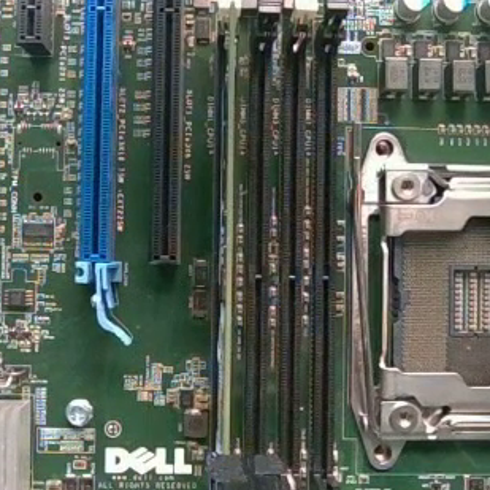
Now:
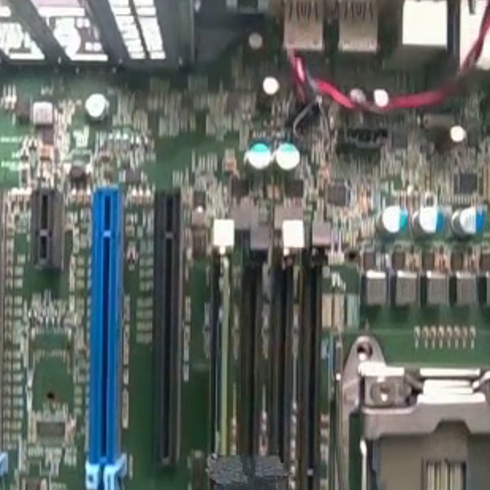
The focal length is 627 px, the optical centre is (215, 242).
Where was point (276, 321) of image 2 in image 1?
[287, 113]
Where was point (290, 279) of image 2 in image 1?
[302, 69]
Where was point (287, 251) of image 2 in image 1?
[300, 16]
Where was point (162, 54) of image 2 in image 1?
out of view
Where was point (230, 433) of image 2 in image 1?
[237, 239]
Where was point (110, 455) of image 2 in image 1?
[102, 252]
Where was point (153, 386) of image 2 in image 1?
[151, 185]
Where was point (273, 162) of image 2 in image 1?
out of view
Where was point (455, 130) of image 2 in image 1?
out of view
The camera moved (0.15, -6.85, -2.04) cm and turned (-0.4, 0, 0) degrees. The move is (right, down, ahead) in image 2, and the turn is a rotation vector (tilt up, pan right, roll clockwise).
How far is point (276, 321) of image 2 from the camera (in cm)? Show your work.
Match in image 1: (287, 113)
Lens distortion: small
Corrected for the turn = (287, 113) rotated by (0.4, 0, 0) degrees = (287, 108)
Disparity in y = 108 - 321 = -213 px
Pixels from centre = 108 - 242 = -134 px
Depth = (focal length * move down - pixels from centre * move ahead) / disparity = (627 * (-6.85) - (-134) * (-2.04)) / (-213) = (-4294.95 - 273.36) / (-213) = -4568.31 / (-213) = 21.4 cm
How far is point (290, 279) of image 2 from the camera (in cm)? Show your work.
Match in image 1: (302, 69)
Lens distortion: small
Corrected for the turn = (302, 69) rotated by (0.4, 0, 0) degrees = (302, 64)
Disparity in y = 64 - 279 = -215 px
Pixels from centre = 64 - 242 = -178 px
Depth = (focal length * move down - pixels from centre * move ahead) / disparity = (627 * (-6.85) - (-178) * (-2.04)) / (-215) = (-4294.95 - 363.12) / (-215) = -4658.07 / (-215) = 21.7 cm
